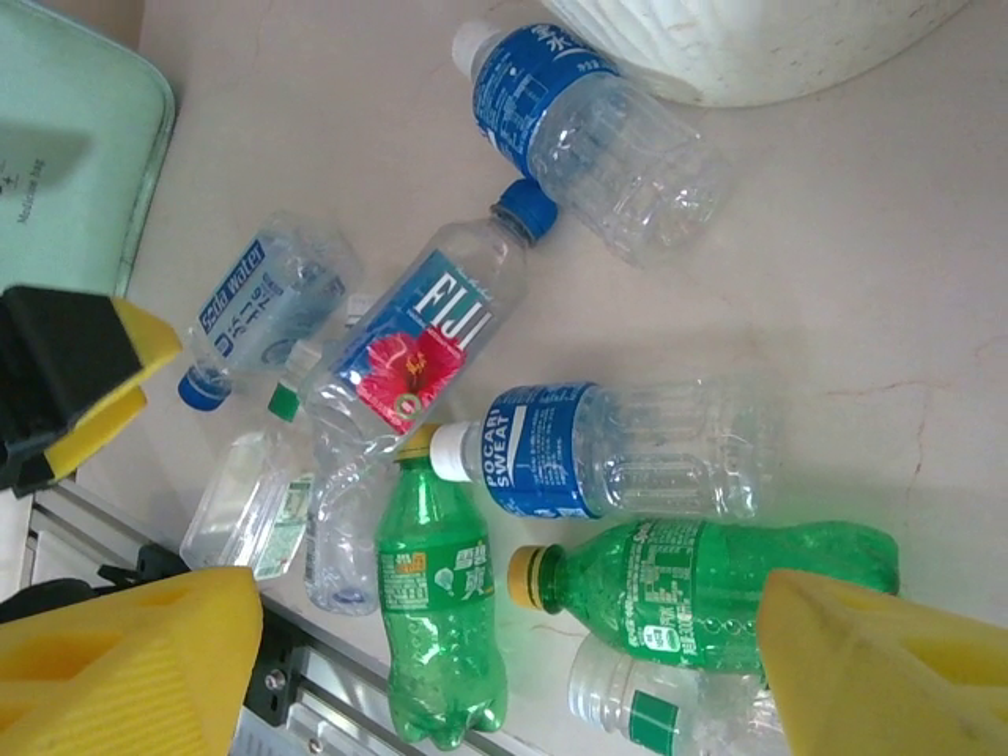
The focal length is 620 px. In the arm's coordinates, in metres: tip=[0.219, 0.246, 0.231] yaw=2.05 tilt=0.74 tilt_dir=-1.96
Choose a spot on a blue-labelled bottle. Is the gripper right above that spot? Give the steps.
Blue-labelled bottle: pixel (599, 449)
Going straight down, the gripper lands at: (726, 497)
Error right in the picture ~ -0.050 m
Error up in the picture ~ 0.017 m
Picture right, in the arm's axes = (cos(yaw), sin(yaw)) = (cos(2.05), sin(2.05)) = (-0.461, 0.887)
Picture up, in the arm's axes = (-sin(yaw), cos(yaw)) = (-0.887, -0.461)
Move = error right * picture right + error up * picture up = -0.050 * (-0.461, 0.887) + 0.017 * (-0.887, -0.461) = (0.008, -0.052) m
New position = tip + move = (0.219, 0.246) + (0.008, -0.052) = (0.227, 0.194) m
Length of the move = sqrt(0.008**2 + (-0.052)**2) = 0.053 m
Lined up (within 0.02 m)? 0.053 >= 0.02, so no
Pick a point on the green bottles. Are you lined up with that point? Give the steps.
Green bottles: pixel (711, 591)
Going straight down, the gripper lands at: (726, 497)
Error right in the picture ~ -0.006 m
Error up in the picture ~ -0.036 m
Picture right, in the arm's axes = (cos(yaw), sin(yaw)) = (cos(2.05), sin(2.05)) = (-0.461, 0.887)
Picture up, in the arm's axes = (-sin(yaw), cos(yaw)) = (-0.887, -0.461)
Move = error right * picture right + error up * picture up = -0.006 * (-0.461, 0.887) + (-0.036) * (-0.887, -0.461) = (0.035, 0.011) m
New position = tip + move = (0.219, 0.246) + (0.035, 0.011) = (0.254, 0.257) m
Length of the move = sqrt(0.035**2 + 0.011**2) = 0.037 m
Lined up (within 0.02 m)? 0.037 >= 0.02, so no
